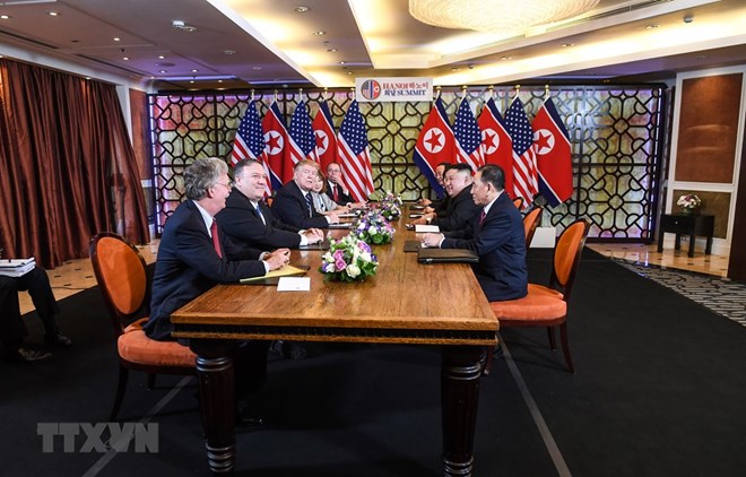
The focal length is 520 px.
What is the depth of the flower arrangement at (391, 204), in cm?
493.0
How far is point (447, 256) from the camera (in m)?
2.704
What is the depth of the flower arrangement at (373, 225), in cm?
332.4
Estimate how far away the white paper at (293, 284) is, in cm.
217.4
